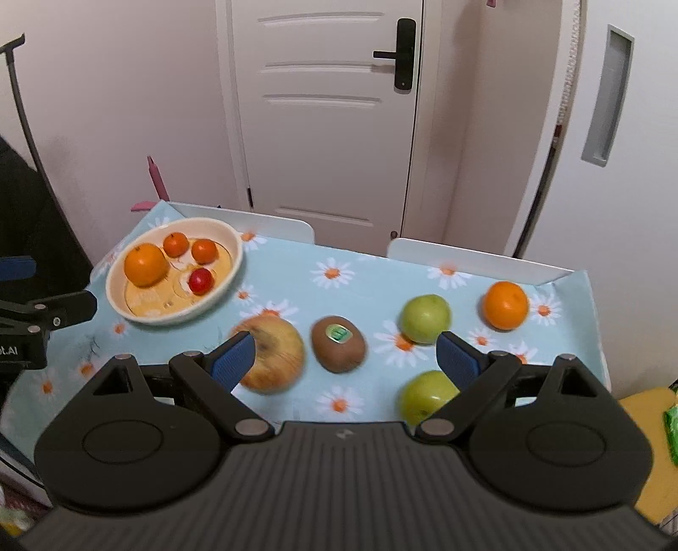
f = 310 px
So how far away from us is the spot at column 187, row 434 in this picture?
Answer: 50 millimetres.
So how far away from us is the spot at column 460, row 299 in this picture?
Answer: 374 millimetres.
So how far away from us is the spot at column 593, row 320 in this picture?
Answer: 280 millimetres.
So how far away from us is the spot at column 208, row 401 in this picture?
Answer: 64 millimetres.
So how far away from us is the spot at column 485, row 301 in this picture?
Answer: 341 millimetres.
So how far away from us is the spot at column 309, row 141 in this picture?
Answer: 1264 millimetres.
